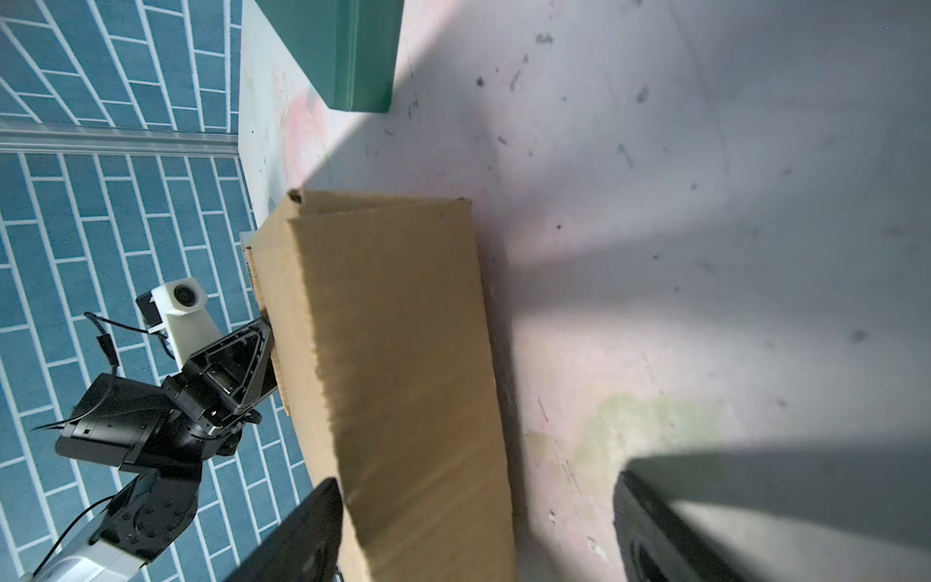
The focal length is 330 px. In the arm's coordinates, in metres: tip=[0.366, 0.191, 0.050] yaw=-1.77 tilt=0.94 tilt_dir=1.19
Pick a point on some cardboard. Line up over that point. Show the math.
Cardboard: at (379, 425)
Spot straight below the gripper: (552, 438)
Error right in the picture ≈ -0.018 m
Error up in the picture ≈ 0.018 m
Picture right, in the arm's axes = (cos(yaw), sin(yaw)) = (cos(-1.77), sin(-1.77)) = (-0.198, -0.980)
Picture up, in the arm's axes = (-sin(yaw), cos(yaw)) = (0.980, -0.198)
Move = error right × picture right + error up × picture up = -0.018 × (-0.198, -0.980) + 0.018 × (0.980, -0.198) = (0.021, 0.014) m
Goal = tip + move = (0.366, 0.191) + (0.021, 0.014) = (0.387, 0.205) m
Distance to move = √(0.021² + 0.014²) = 0.025 m
Lined up before moving (within 0.02 m)? 0.025 ≥ 0.02, so no
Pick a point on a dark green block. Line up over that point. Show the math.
Dark green block: at (337, 35)
Spot straight below the gripper: (552, 438)
Error right in the picture ≈ -0.093 m
Error up in the picture ≈ 0.130 m
Picture right, in the arm's axes = (cos(yaw), sin(yaw)) = (cos(-1.77), sin(-1.77)) = (-0.198, -0.980)
Picture up, in the arm's axes = (-sin(yaw), cos(yaw)) = (0.980, -0.198)
Move = error right × picture right + error up × picture up = -0.093 × (-0.198, -0.980) + 0.130 × (0.980, -0.198) = (0.146, 0.065) m
Goal = tip + move = (0.366, 0.191) + (0.146, 0.065) = (0.512, 0.256) m
Distance to move = √(0.146² + 0.065²) = 0.160 m
Lined up before moving (within 0.02 m)? 0.160 ≥ 0.02, so no
